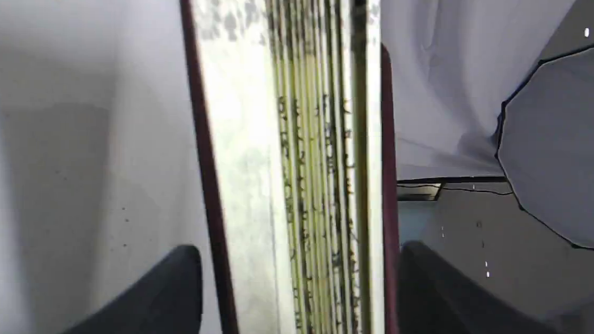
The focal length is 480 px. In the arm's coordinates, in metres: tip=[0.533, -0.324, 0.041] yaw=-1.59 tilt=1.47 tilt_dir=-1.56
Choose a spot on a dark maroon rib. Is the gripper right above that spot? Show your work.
Dark maroon rib: pixel (204, 146)
Where the gripper would land: (268, 277)
Error right in the image ≈ -0.013 m
Error up in the image ≈ 0.038 m
Image right, in the arm's axes = (cos(yaw), sin(yaw)) = (cos(-1.59), sin(-1.59)) = (-0.019, -1.000)
Image up, in the arm's axes = (-sin(yaw), cos(yaw)) = (1.000, -0.019)
Move = error right × image right + error up × image up = -0.013 × (-0.019, -1.000) + 0.038 × (1.000, -0.019) = (0.038, 0.012) m
Goal = tip + move = (0.533, -0.324) + (0.038, 0.012) = (0.571, -0.312) m
Length of the move = √(0.038² + 0.012²) = 0.040 m
Lined up (within 0.02 m)? 0.040 ≥ 0.02, so no
